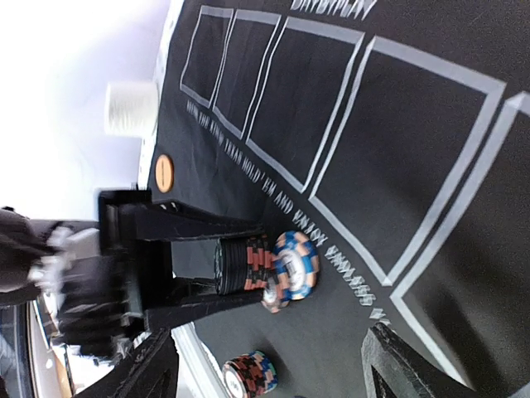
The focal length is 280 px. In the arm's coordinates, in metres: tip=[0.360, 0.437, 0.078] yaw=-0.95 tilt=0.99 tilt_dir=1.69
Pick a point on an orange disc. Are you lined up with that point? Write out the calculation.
Orange disc: at (164, 165)
Spot straight below the gripper: (368, 297)
Gap right in the image ≈ -0.310 m
Gap up in the image ≈ 0.094 m
Image right, in the arm's axes = (cos(yaw), sin(yaw)) = (cos(-0.95), sin(-0.95)) = (0.582, -0.813)
Image up, in the arm's axes = (-sin(yaw), cos(yaw)) = (0.813, 0.582)
Move = gap right × image right + gap up × image up = -0.310 × (0.582, -0.813) + 0.094 × (0.813, 0.582) = (-0.104, 0.307) m
New position = tip + move = (0.360, 0.437) + (-0.104, 0.307) = (0.256, 0.744) m
Distance to move = √((-0.104)² + 0.307²) = 0.324 m
Lined up (within 0.02 m)? 0.324 ≥ 0.02, so no
